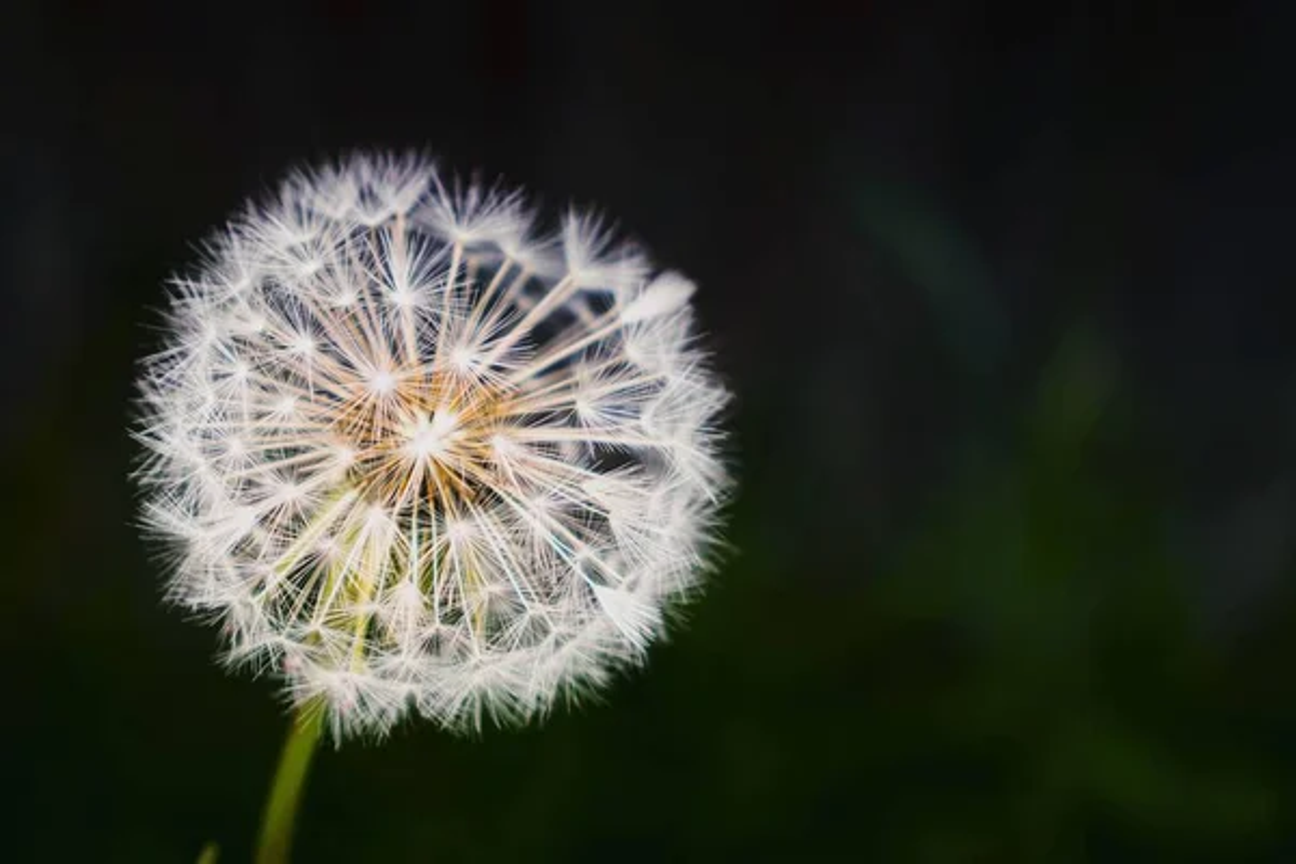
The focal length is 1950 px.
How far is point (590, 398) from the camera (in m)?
0.155
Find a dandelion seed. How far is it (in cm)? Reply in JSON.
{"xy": [430, 446], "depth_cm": 14.3}
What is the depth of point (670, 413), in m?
0.156
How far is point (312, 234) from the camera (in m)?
0.154
